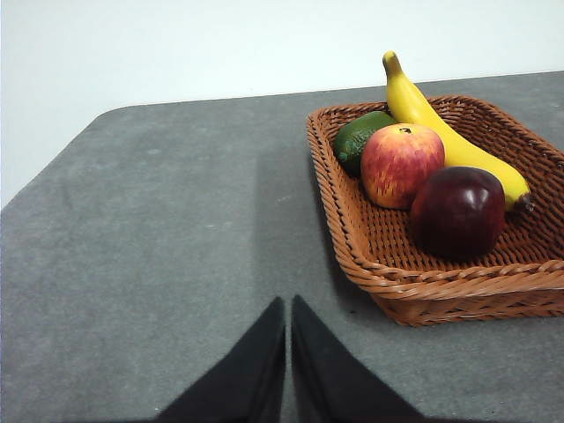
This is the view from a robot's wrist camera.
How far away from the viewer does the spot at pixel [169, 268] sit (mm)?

323 millimetres

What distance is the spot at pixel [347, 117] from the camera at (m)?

0.441 metres

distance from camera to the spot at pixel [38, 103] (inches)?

26.8 inches

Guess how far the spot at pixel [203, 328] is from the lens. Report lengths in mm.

268 millimetres

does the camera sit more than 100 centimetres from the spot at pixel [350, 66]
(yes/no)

no

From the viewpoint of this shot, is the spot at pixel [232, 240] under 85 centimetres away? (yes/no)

yes

